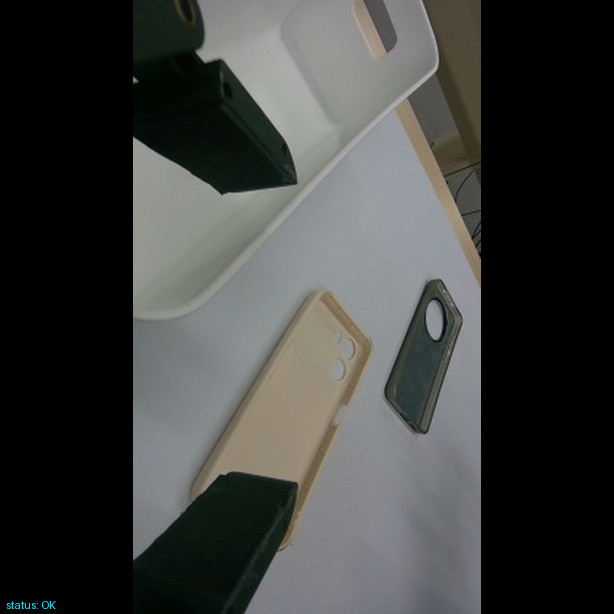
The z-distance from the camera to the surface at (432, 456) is 35.2 cm.
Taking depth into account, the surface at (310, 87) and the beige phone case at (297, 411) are 26.6 cm apart.
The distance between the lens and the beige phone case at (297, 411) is 22.6 cm.
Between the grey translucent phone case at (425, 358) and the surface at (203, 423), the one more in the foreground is the surface at (203, 423).
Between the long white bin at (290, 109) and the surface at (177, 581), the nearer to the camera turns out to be the surface at (177, 581).
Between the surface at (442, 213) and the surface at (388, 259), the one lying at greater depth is the surface at (442, 213).
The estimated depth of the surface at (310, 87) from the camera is 26.6 cm.
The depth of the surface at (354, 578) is 25.3 cm.
